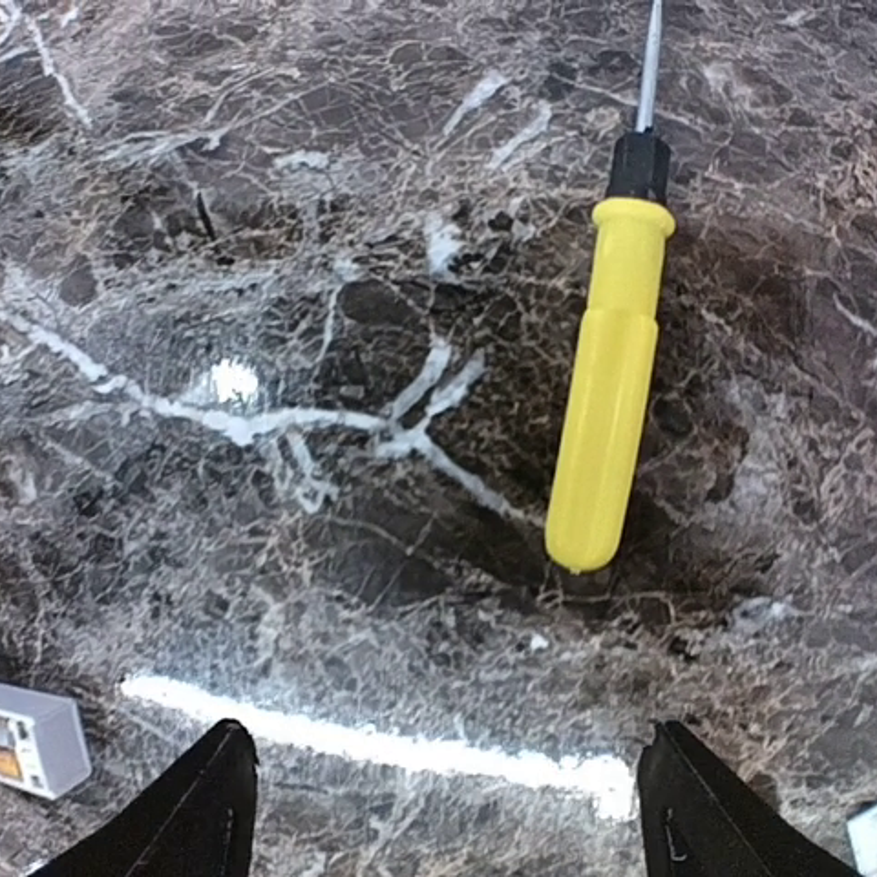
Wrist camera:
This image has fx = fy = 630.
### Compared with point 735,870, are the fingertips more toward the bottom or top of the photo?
top

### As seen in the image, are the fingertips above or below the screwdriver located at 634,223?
below

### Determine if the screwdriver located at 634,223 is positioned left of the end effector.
no

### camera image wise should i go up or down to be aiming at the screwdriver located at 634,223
up

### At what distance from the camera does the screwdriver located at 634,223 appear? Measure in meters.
roughly 0.126 meters

